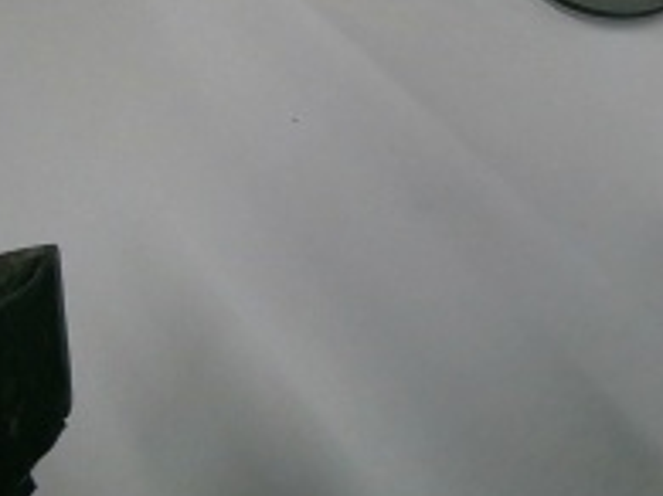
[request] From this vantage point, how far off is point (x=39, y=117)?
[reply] 15.7cm
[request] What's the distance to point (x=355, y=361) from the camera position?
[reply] 12.6cm
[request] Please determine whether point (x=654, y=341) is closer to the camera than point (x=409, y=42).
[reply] Yes
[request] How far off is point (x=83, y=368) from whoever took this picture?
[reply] 12.9cm
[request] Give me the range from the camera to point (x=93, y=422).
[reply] 12.5cm
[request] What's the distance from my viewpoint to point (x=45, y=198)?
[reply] 14.7cm
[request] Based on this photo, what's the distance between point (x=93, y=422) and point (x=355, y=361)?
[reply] 4.5cm
